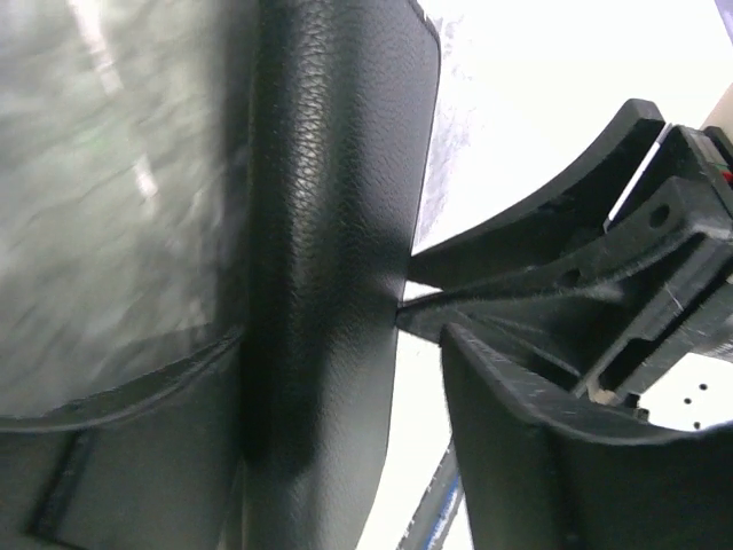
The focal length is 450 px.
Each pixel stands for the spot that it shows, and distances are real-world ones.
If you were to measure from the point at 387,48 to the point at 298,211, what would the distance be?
0.183 ft

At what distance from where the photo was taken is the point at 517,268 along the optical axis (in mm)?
210

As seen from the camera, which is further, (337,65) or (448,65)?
(448,65)

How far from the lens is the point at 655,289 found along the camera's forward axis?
13.7 cm

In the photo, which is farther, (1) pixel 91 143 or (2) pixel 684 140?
(2) pixel 684 140

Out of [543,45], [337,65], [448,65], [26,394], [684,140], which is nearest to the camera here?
[26,394]

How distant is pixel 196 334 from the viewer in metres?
0.129

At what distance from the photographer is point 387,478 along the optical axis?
0.927 ft

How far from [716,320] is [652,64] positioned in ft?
1.793

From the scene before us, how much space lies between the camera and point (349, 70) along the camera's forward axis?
0.388 feet

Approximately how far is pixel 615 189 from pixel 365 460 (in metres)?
0.150

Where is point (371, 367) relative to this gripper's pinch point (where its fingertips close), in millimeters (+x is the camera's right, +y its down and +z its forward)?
(9, 18, 28)

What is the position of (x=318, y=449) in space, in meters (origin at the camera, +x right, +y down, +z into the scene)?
(-0.015, 0.056, 0.145)

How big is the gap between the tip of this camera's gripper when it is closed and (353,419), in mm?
40

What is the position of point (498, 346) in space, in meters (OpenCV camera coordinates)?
(0.056, 0.029, 0.188)

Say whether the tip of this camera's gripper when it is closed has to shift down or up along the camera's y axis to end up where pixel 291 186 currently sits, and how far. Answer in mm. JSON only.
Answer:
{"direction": "up", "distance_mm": 42}

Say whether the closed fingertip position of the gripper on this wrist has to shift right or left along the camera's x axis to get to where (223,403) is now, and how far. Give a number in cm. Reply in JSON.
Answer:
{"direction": "left", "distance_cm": 3.1}

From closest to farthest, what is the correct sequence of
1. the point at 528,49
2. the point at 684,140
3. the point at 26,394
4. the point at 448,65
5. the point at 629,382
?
1. the point at 26,394
2. the point at 684,140
3. the point at 629,382
4. the point at 448,65
5. the point at 528,49

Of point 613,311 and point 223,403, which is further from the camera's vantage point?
point 613,311

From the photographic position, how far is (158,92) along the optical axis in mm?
105

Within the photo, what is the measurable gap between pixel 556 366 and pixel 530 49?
323 millimetres

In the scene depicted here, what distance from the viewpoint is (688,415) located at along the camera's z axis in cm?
40.6

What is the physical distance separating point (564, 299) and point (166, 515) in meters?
0.140

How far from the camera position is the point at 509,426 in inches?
3.14

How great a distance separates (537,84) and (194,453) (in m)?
0.460

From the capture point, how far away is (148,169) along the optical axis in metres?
0.107

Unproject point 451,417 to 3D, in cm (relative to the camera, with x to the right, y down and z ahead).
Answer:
(2.5, 4.1, 13.1)
